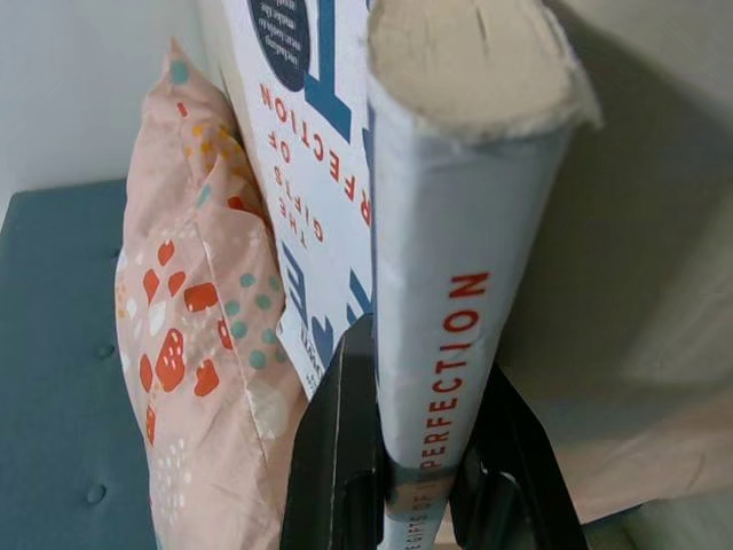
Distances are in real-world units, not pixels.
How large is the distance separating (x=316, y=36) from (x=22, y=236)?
1020mm

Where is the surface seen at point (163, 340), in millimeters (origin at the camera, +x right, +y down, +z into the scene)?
(-156, 55, 357)

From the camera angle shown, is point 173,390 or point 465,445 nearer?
point 465,445

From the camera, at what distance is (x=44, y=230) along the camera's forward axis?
0.897 m

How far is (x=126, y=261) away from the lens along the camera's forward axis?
0.417 meters

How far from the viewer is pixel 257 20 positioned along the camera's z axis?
12.4 centimetres

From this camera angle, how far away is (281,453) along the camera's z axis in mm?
283

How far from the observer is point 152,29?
2.670 feet

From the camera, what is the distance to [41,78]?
81.5cm

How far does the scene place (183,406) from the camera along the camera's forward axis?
320 mm

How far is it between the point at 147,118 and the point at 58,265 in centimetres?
45.8

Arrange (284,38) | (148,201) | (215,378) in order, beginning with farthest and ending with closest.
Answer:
(148,201) → (215,378) → (284,38)

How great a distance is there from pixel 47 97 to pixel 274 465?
870mm

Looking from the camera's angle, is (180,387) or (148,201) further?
(148,201)

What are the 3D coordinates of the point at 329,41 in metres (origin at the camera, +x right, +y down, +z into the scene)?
(-0.007, -0.045, 0.091)

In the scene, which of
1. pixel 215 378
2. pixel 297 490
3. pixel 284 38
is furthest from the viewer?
pixel 215 378

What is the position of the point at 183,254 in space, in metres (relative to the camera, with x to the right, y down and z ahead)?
(-0.160, -0.013, 0.409)

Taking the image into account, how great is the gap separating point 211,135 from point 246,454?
370 millimetres

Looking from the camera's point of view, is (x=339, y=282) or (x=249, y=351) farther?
(x=249, y=351)

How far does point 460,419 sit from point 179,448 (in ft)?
0.950

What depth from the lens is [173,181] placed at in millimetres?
478

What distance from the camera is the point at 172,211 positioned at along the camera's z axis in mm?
446

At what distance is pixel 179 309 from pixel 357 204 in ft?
1.029
